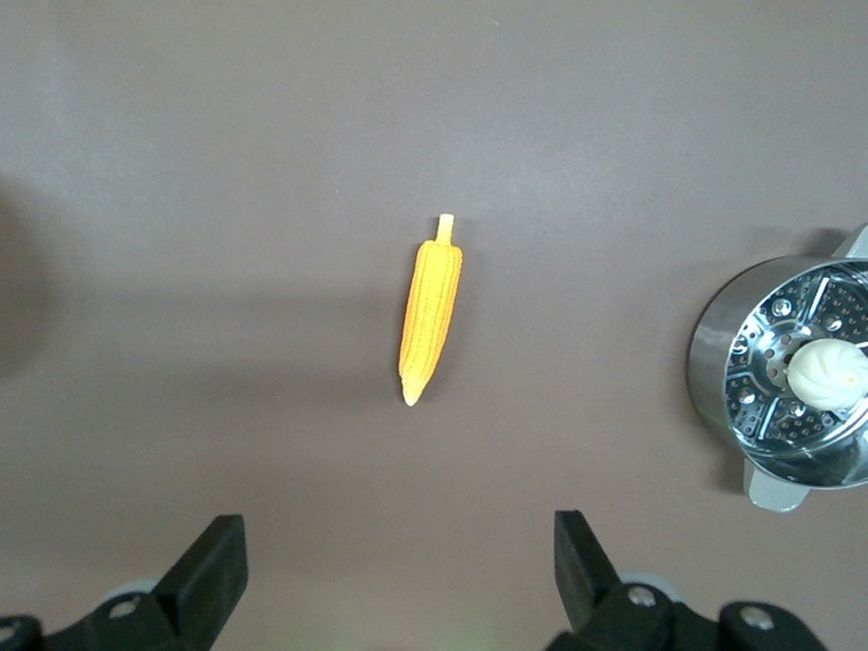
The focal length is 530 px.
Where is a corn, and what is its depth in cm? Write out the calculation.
Location: (429, 326)
Edges: (410, 406), (448, 214)
Apparent size = sqrt((448 - 410)^2 + (406 - 214)^2) = 196 px
Physical size ≈ 21.0 cm
Depth = focal length * physical size / apparent size = 530 * 21.0 / 196 = 56.8 cm
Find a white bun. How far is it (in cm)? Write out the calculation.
Location: (829, 370)
Edges: (827, 339), (827, 410)
Apparent size = 410 - 339 = 71 px
Physical size ≈ 7.8 cm
Depth = focal length * physical size / apparent size = 530 * 7.8 / 71 = 58.2 cm
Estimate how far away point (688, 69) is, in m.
0.535
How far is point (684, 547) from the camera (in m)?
0.639
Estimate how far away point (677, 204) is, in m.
0.561
